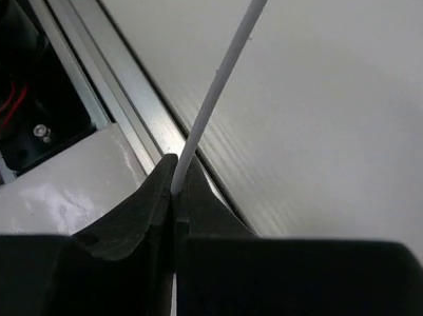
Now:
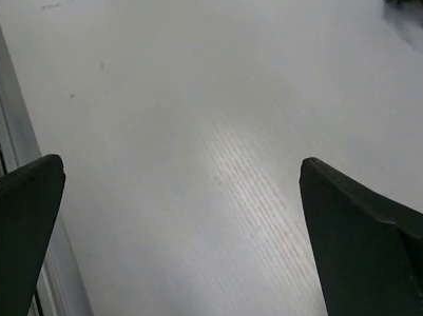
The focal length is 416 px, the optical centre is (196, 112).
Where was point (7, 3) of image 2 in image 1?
out of view
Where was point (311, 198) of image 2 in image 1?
on the gripper
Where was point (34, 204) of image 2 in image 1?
on the gripper
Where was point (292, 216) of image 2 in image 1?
out of view
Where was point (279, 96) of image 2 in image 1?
out of view
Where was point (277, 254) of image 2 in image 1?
out of view
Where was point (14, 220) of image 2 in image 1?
on the gripper
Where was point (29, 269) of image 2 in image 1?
on the gripper
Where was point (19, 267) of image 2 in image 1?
on the gripper
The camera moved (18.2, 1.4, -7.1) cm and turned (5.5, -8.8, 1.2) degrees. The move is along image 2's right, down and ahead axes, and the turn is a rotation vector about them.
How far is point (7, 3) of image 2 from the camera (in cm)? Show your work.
Match in image 1: out of view, so can't triangulate
Depth ≈ 49.4 cm
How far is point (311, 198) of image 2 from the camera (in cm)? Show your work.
Match in image 1: it moves with the camera, so can't triangulate
Depth ≈ 13.6 cm
